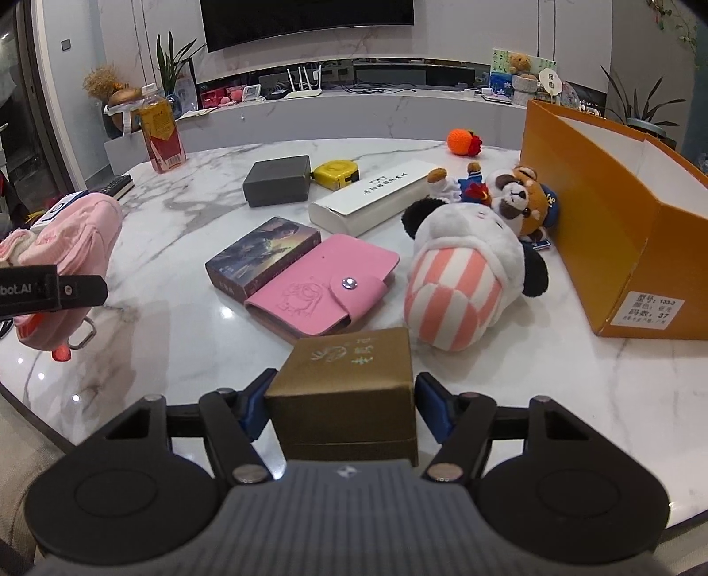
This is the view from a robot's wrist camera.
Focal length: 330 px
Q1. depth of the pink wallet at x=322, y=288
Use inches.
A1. 9.0 inches

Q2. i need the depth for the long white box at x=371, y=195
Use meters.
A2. 0.309 meters

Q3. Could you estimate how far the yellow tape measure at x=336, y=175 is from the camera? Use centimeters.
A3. 37.5 centimeters

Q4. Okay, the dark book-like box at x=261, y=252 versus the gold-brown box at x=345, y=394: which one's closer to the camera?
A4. the gold-brown box

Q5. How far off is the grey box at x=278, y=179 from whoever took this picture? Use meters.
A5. 0.351 meters

